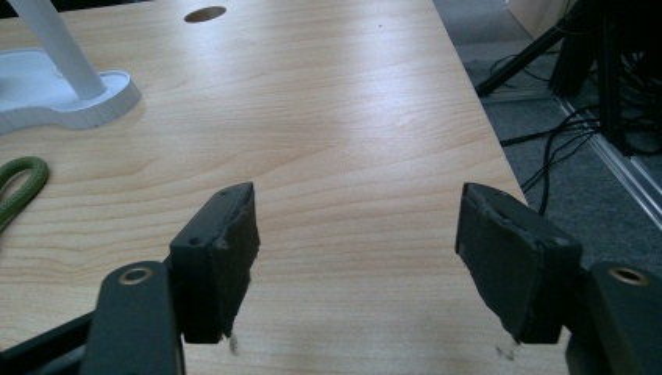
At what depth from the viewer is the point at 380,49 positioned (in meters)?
0.27

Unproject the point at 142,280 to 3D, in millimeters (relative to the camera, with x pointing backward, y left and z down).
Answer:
(-64, 35, 18)

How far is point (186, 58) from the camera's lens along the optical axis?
30.8 centimetres

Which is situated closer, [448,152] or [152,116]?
[448,152]

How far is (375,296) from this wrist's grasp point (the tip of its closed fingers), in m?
0.04

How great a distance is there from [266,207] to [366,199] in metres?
0.05

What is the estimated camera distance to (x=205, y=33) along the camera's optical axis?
1.136ft

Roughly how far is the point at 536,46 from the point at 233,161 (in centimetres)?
132.2

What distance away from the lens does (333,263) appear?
0.14 meters

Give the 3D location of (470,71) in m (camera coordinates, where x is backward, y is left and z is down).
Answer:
(-1.446, -0.601, -0.496)

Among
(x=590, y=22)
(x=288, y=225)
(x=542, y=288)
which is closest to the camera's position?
(x=542, y=288)

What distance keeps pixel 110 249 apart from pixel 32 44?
389mm

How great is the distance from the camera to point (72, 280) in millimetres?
152

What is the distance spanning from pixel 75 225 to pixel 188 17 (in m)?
0.31

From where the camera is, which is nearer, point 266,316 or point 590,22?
point 266,316

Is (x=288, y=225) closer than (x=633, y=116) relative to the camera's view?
Yes

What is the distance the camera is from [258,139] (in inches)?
8.19

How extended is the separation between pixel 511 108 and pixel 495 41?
552 mm

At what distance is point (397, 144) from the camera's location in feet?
0.62

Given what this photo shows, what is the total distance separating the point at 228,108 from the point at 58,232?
12.3 centimetres

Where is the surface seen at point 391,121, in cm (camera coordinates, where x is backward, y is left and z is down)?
(-20.5, -3.7, -4.0)

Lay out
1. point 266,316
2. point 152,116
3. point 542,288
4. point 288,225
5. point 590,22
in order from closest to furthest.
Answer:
point 542,288 < point 266,316 < point 288,225 < point 152,116 < point 590,22

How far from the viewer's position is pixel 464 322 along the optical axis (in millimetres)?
119

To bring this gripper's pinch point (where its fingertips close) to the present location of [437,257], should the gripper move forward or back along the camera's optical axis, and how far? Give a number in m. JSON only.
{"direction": "forward", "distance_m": 0.026}

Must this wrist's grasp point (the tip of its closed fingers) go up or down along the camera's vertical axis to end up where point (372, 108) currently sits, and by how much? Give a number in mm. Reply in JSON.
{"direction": "up", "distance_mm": 56}

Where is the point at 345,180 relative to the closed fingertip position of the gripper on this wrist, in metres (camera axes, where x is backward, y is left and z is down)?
(-0.062, 0.001, -0.010)

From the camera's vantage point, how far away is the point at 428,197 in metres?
0.16
